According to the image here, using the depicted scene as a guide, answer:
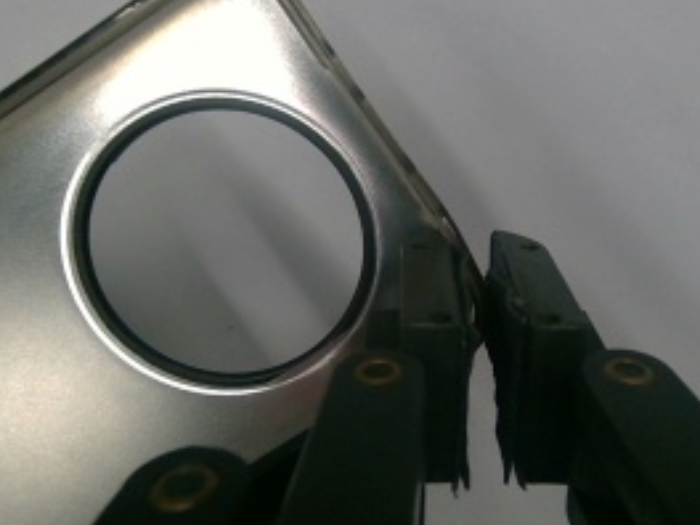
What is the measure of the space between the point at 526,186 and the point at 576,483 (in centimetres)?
9.2

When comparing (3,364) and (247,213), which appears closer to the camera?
(3,364)

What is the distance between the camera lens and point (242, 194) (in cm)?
15.2

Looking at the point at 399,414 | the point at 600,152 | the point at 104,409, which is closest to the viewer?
the point at 399,414

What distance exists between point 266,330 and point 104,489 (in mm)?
46

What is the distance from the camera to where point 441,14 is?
15.9 centimetres

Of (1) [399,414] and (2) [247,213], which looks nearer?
(1) [399,414]

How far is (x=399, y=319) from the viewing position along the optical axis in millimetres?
88

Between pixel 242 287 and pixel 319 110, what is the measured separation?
0.157 ft

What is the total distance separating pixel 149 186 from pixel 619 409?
0.415 feet

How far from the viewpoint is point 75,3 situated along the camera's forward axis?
0.165 m

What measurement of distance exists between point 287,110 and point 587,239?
0.082 meters

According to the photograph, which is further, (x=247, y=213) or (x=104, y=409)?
(x=247, y=213)

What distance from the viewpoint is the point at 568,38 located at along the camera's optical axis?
0.156 metres

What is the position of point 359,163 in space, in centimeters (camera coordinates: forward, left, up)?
(13.3, -0.2, 2.3)

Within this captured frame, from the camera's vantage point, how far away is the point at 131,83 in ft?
0.425

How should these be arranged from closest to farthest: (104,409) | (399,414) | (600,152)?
(399,414) < (104,409) < (600,152)

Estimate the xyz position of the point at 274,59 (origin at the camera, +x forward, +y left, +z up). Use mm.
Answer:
(130, 17, 45)

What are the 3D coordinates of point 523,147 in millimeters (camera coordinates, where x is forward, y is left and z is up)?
(150, -47, 31)

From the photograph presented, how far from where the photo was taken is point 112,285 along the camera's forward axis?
0.455ft

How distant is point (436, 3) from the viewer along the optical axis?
16.0cm

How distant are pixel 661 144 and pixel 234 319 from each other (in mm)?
122

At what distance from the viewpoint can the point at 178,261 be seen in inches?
5.88
